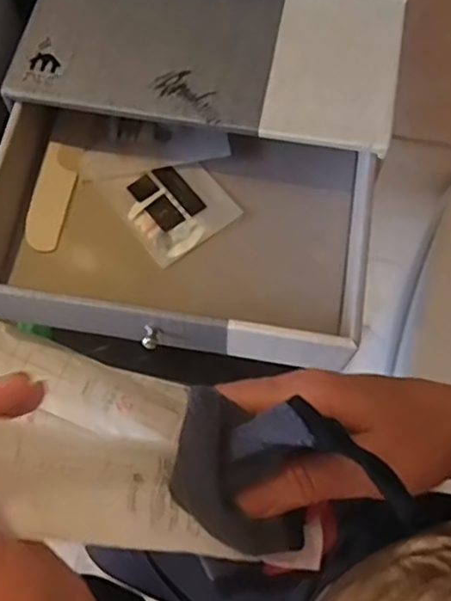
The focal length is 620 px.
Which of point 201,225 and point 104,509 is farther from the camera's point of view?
point 201,225

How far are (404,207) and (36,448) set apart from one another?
70.9 centimetres

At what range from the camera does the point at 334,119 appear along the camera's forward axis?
0.380 m

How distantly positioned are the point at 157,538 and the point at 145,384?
0.189 meters

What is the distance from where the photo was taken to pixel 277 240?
41.8 centimetres

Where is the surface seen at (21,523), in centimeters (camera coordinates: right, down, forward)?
(-8.0, 8.7, 23.8)

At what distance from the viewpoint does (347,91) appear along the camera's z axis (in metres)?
0.385

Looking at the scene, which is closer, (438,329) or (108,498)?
(108,498)

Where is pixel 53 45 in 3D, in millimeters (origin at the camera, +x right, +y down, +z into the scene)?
(-114, -170, 402)

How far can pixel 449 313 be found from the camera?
0.733 m

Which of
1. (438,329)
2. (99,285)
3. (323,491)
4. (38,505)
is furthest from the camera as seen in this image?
(438,329)

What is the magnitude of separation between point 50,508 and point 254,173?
10.79 inches

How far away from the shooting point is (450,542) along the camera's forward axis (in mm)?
428

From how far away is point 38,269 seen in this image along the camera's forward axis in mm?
404

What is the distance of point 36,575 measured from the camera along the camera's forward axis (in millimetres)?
219

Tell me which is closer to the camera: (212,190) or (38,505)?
(38,505)

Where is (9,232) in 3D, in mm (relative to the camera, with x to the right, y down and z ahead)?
(-141, -44, 394)

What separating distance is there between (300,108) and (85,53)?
5.80 inches

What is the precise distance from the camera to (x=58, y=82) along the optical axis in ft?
1.289

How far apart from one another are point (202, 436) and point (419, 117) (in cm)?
55.8

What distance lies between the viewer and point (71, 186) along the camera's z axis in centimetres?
42.9

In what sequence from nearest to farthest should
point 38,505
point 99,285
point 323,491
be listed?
1. point 38,505
2. point 323,491
3. point 99,285

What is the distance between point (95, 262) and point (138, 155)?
8.7 cm
